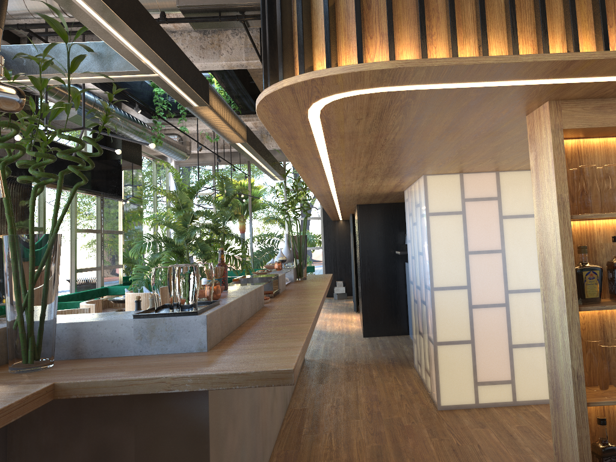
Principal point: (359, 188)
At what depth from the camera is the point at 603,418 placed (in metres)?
2.25

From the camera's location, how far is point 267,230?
1453cm

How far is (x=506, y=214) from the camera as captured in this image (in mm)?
4727

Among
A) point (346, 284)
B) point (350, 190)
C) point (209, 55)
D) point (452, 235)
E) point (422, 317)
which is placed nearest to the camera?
point (452, 235)

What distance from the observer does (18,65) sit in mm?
2459

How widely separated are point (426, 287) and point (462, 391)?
937 mm

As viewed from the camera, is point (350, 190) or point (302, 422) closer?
point (302, 422)

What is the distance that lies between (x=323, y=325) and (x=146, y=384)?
7879 mm

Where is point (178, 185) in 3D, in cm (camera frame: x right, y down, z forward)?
(-378, -6, 1118)

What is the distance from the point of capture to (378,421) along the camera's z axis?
435 centimetres

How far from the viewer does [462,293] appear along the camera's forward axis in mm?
4654

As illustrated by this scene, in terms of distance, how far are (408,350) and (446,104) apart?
5.40 meters

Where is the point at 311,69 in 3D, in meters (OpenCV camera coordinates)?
(-0.17, -0.42, 1.88)

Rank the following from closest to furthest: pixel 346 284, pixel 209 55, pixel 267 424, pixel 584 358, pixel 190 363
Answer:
pixel 190 363
pixel 584 358
pixel 267 424
pixel 209 55
pixel 346 284

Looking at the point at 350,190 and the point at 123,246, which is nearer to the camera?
the point at 350,190

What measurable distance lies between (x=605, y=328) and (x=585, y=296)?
271mm

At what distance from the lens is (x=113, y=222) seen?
10258 millimetres

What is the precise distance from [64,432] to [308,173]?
2.47 metres

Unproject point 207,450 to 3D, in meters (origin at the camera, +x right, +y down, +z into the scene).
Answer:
(-0.62, 1.08, 2.20)

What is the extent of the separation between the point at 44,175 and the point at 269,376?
3.70 ft

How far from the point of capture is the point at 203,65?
733 cm

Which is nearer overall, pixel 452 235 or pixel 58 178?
pixel 58 178

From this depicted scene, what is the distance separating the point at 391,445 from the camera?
12.6ft
